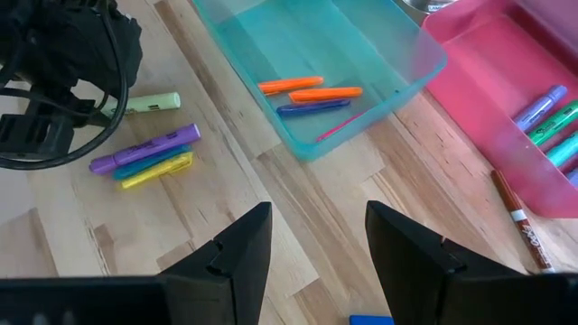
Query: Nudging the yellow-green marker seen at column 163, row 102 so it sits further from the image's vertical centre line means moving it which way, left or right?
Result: Left.
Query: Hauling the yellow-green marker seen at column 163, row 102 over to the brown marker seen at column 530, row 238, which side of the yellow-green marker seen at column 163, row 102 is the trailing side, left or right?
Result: Left.
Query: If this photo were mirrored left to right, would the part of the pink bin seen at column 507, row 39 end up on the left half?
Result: Yes.
